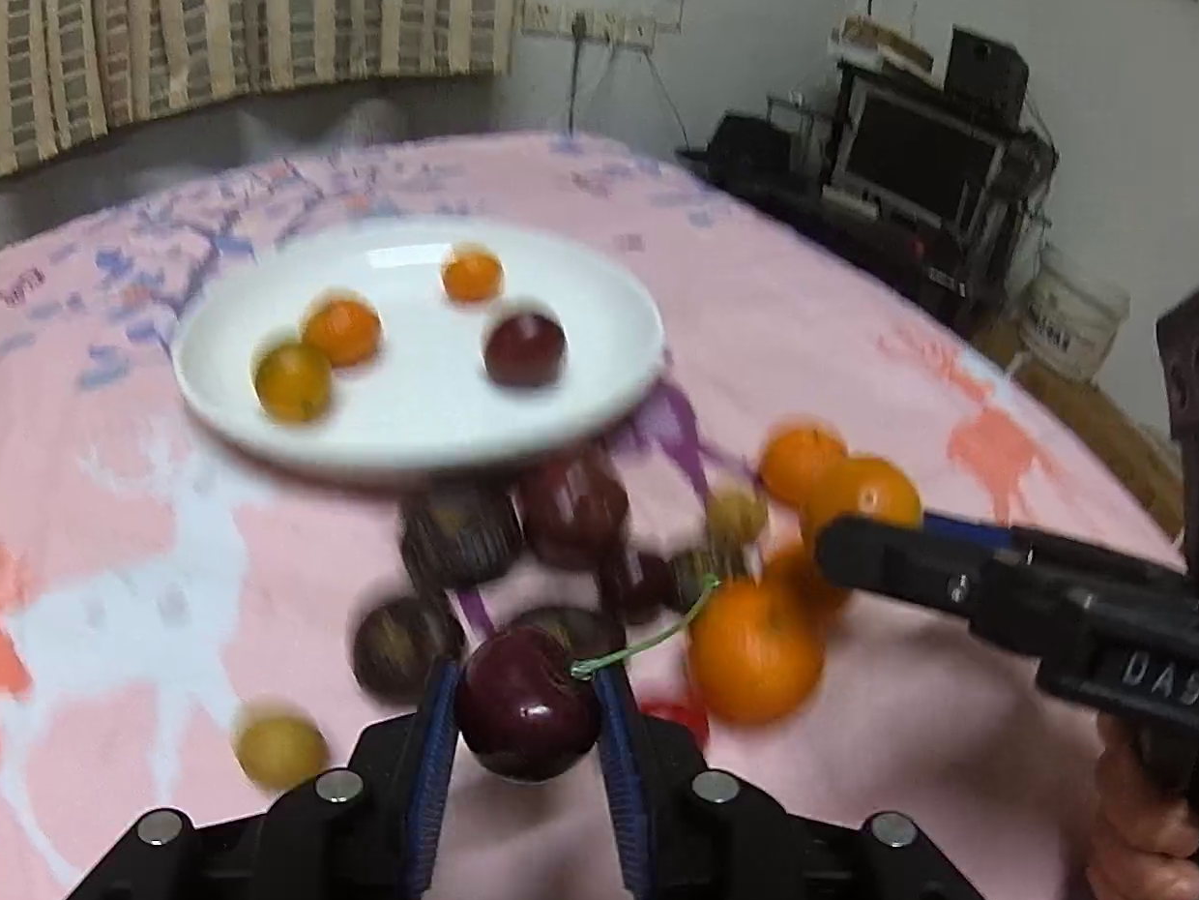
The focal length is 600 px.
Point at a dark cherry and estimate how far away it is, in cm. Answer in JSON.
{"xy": [529, 705], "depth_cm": 10.5}
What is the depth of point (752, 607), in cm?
16.6
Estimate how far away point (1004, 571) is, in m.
0.094
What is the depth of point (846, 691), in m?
0.186
